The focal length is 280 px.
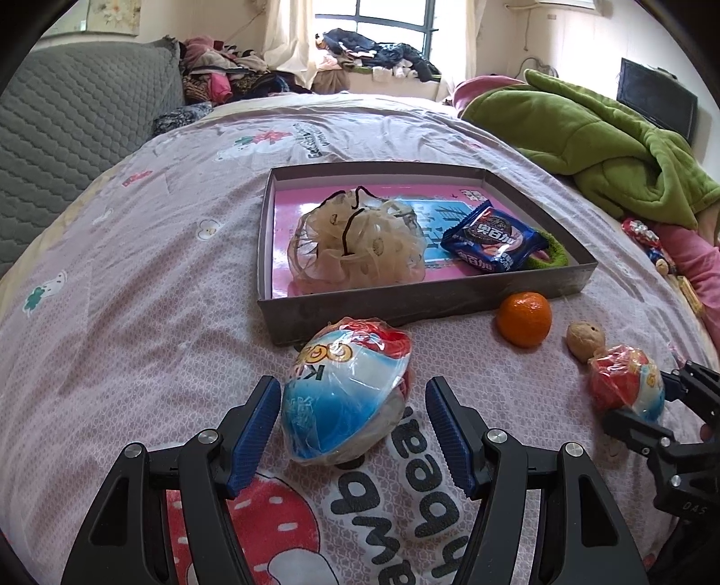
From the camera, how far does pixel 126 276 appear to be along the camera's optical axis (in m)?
0.186

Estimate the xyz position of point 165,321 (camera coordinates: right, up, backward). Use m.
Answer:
(-0.137, -0.009, -0.166)

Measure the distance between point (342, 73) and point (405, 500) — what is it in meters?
2.913

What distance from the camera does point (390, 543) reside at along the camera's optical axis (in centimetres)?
8.8

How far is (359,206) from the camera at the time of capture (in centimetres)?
17.7

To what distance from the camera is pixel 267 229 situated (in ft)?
0.717

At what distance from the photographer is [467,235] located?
0.209m

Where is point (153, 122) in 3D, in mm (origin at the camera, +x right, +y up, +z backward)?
(-860, 793, -737)

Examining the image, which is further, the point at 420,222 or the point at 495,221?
the point at 420,222

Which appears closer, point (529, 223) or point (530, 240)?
point (530, 240)

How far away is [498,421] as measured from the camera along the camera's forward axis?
4.97 inches

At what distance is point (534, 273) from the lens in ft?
0.569

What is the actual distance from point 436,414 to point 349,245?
0.105 metres

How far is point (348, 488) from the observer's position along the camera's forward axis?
0.343 feet

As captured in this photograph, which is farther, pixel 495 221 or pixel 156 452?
pixel 495 221

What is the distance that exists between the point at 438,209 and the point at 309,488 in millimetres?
290

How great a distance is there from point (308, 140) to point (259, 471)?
20.42 inches

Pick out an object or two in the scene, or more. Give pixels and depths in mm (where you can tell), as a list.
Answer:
- box (405,311): 169 mm
- mesh pouch (356,243)
